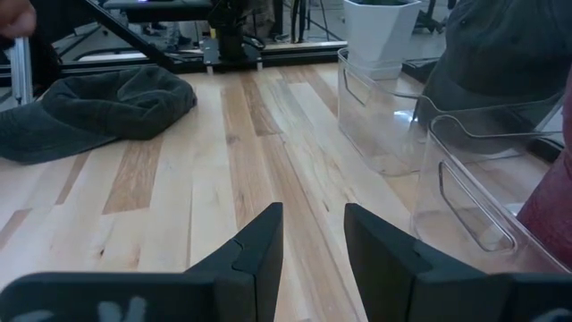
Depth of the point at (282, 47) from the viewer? 27.5 inches
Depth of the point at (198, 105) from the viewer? 19.8 inches
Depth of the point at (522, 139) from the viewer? 14.9 inches
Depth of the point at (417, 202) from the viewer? 12.3 inches
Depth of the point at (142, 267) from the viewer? 9.6 inches
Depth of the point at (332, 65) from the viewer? 26.5 inches
